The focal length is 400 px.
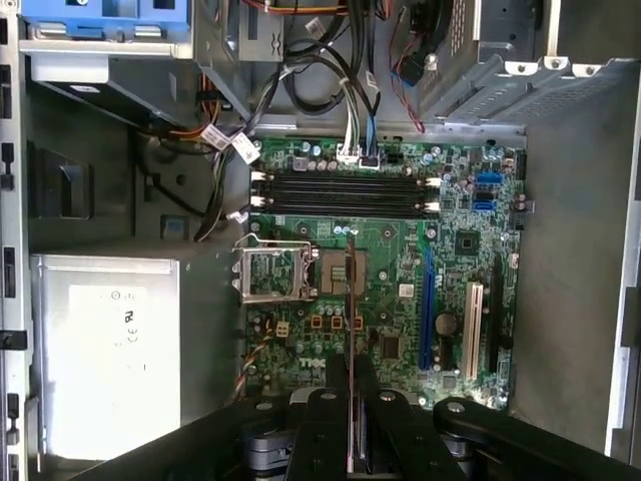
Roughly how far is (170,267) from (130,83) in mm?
111

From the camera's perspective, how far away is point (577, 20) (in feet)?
0.934

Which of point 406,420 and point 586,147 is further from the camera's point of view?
point 586,147

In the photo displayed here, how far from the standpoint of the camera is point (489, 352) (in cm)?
35.5

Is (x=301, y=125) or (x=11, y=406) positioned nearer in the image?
(x=11, y=406)

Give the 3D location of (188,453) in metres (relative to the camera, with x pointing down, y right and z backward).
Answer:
(0.046, -0.029, -0.086)

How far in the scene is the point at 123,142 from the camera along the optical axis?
34.1cm

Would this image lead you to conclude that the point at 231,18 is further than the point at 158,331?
Yes

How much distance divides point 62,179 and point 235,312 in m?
0.180

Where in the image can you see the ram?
(351, 302)

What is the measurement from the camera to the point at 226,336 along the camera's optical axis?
0.323m

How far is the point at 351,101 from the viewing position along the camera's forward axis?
0.959ft

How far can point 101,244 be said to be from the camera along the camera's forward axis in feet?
0.932

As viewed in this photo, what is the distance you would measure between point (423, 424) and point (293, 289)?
0.261m

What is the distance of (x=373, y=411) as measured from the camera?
106mm

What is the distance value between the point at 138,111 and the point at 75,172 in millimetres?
78

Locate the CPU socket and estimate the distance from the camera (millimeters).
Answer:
[275, 272], 358 millimeters

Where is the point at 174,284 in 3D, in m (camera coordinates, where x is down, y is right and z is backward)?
(0.021, -0.080, -0.216)

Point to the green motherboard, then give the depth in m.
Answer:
(401, 272), 0.357 m

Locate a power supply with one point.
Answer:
(105, 351)

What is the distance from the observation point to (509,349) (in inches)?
14.08
